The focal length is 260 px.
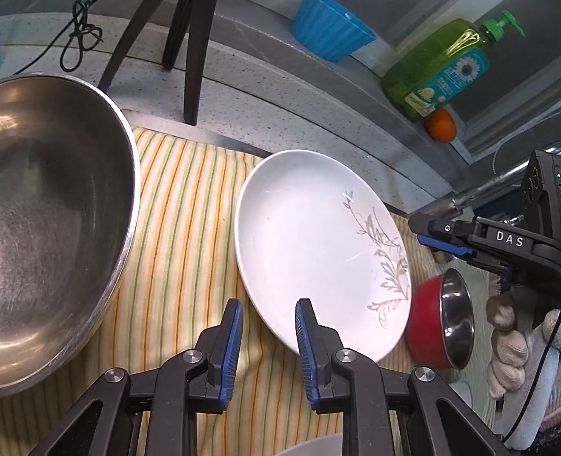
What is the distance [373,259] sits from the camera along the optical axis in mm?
248

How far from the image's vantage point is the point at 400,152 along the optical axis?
41.5cm

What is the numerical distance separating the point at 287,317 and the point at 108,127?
15.0cm

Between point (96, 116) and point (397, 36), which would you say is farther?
point (397, 36)

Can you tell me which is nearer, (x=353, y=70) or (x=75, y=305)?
(x=75, y=305)

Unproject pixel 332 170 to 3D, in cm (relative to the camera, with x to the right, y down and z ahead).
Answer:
(4.9, -5.5, 24.1)

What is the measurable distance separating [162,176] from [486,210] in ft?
2.50

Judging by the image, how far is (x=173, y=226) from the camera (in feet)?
0.53

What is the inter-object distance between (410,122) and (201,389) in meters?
0.45

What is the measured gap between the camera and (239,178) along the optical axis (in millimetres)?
208

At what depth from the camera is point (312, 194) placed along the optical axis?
0.764 ft

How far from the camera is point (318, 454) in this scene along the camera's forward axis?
4.98 inches

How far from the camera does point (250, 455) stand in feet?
0.40

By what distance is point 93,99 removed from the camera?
88 mm

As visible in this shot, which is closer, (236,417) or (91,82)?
(236,417)

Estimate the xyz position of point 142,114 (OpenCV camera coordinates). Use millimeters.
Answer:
(-133, -112, 213)

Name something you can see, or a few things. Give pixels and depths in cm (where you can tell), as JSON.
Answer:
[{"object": "white plate", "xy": [316, 250], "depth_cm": 21.8}, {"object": "striped cloth", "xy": [181, 228], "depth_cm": 16.2}, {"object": "large steel bowl", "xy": [24, 219]}, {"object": "red bowl", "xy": [440, 316], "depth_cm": 19.6}]
